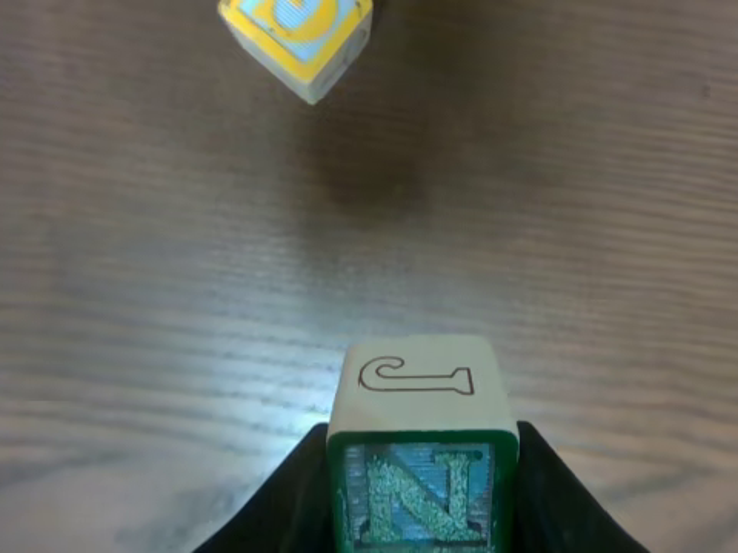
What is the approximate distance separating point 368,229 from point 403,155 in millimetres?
28

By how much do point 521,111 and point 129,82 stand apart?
128 millimetres

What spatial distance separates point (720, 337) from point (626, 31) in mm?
119

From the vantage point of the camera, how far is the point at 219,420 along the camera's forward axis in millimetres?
179

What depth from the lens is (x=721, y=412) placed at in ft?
0.606

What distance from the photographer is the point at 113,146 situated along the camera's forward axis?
166 millimetres

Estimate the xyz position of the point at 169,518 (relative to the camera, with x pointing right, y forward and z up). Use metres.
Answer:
(-0.070, 0.183, -0.086)

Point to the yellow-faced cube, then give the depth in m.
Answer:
[295, 36], 0.134 m

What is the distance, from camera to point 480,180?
0.170 metres

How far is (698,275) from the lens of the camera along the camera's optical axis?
0.177 metres

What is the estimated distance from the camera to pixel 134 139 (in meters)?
0.166

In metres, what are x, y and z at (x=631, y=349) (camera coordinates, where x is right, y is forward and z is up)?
(0.099, 0.180, -0.028)

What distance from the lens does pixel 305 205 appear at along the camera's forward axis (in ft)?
0.557

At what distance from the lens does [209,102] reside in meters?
0.165

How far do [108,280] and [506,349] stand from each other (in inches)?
5.43
